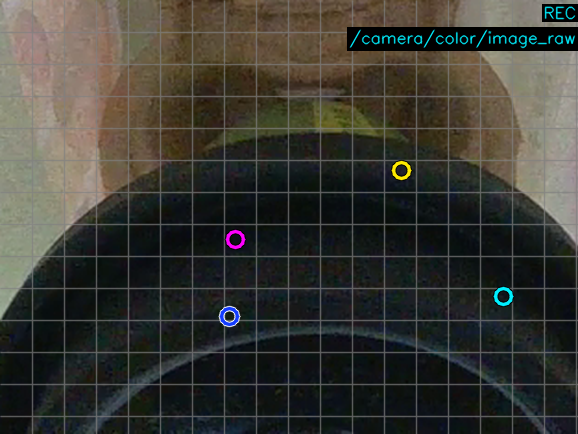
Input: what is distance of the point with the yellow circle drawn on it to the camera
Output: Approx. 3.4 inches.
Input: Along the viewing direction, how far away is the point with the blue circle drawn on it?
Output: Approx. 2.9 inches.
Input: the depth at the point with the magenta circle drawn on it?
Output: Approx. 3.4 inches.
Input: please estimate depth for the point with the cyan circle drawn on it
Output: Approx. 3.3 inches.
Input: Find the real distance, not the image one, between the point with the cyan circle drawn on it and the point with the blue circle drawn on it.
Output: Approx. 1.3 inches.
